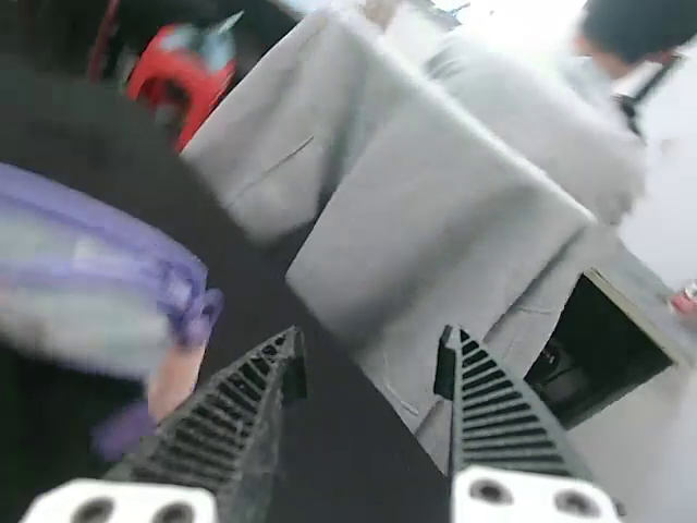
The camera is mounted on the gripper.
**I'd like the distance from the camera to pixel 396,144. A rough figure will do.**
607 millimetres

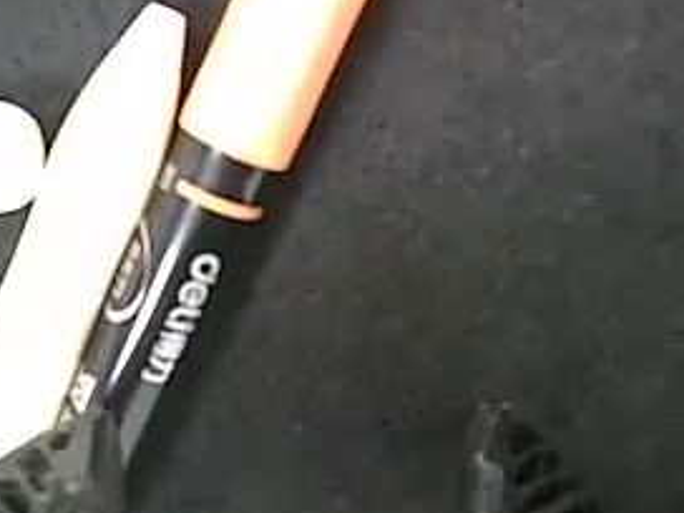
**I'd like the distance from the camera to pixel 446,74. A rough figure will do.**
123 millimetres

